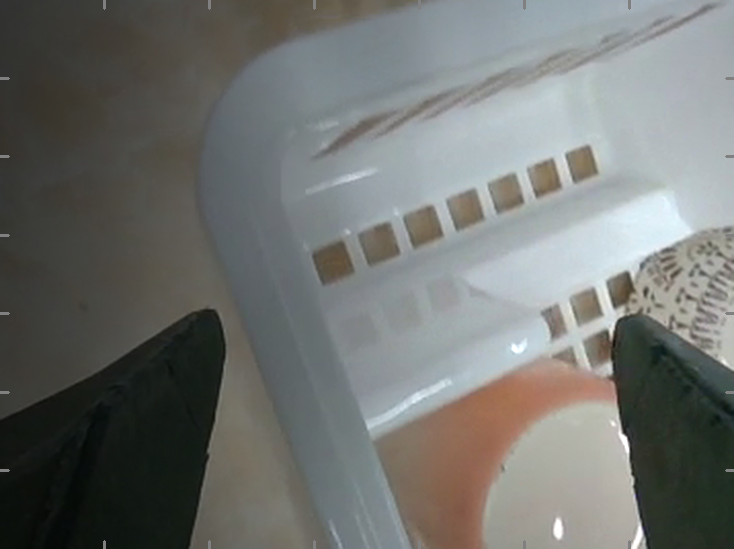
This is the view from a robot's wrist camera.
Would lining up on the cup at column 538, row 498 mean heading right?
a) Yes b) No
a
